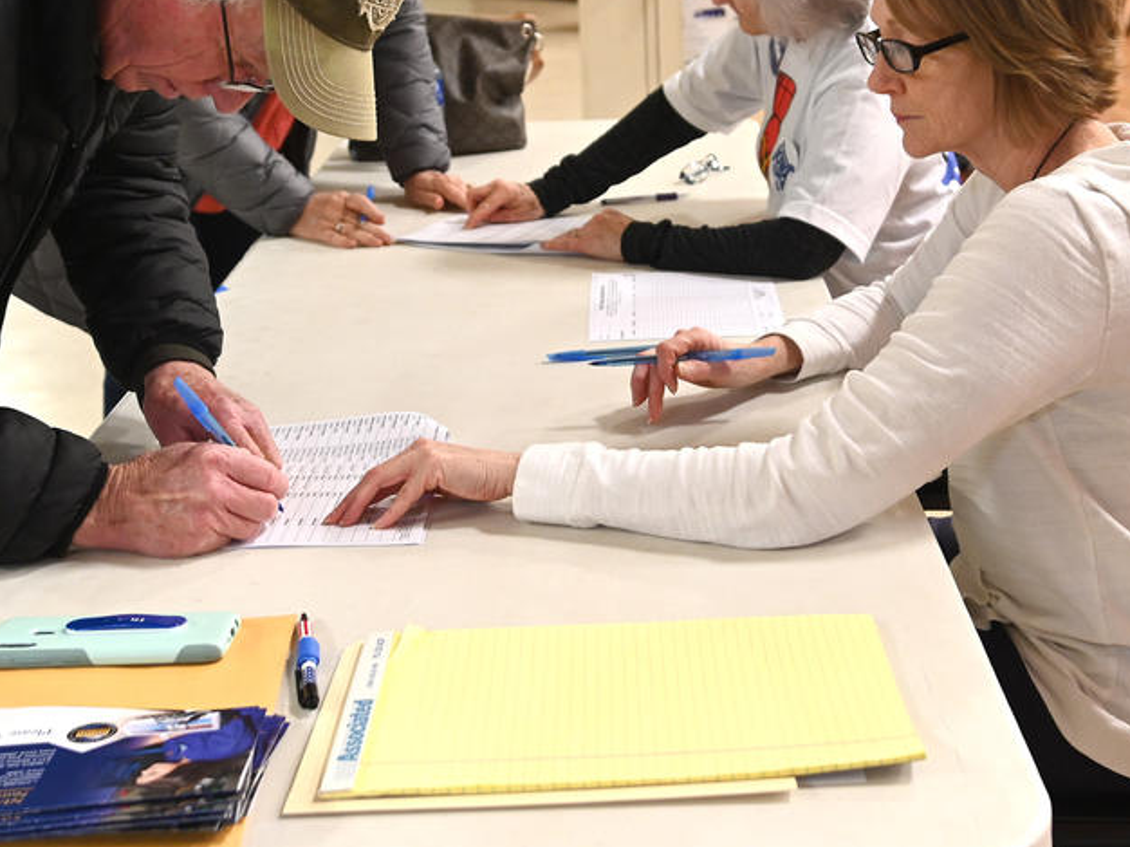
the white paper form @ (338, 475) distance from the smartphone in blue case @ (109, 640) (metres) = 0.275
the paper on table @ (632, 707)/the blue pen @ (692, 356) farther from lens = blue pen
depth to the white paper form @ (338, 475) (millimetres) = 1555
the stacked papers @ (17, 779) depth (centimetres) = 118.1
